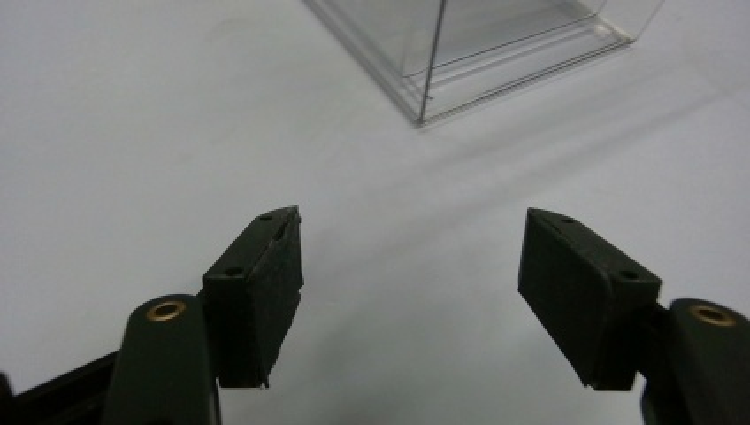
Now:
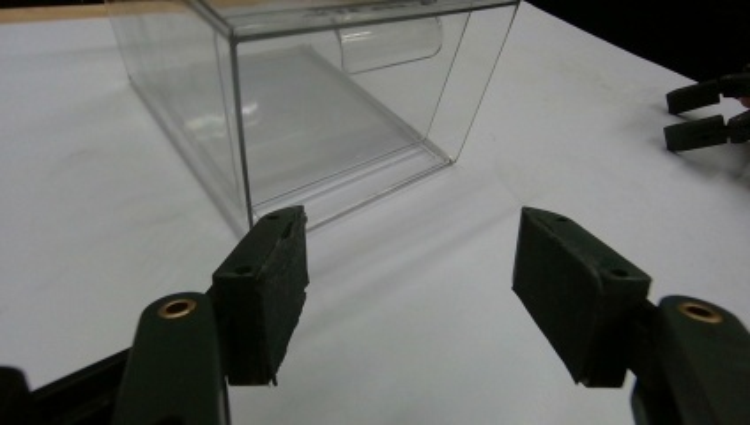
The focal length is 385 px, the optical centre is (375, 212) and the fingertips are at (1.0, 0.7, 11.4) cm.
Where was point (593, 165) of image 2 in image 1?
out of view
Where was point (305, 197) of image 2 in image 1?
[457, 73]
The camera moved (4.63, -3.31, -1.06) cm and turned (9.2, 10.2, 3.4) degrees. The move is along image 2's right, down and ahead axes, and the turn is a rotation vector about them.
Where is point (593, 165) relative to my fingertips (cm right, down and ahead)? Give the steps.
Same point in image 1: out of view, so can't triangulate
Depth by eye ≈ 30.8 cm
Right of the camera ≈ 17.6 cm
Down from the camera ≈ -3.8 cm
Offset = (right, down, depth) − fingertips = (17.6, -3.8, 30.8) − (1.0, 0.7, 11.4) = (16.6, -4.5, 19.4) cm
Between the fingers? no
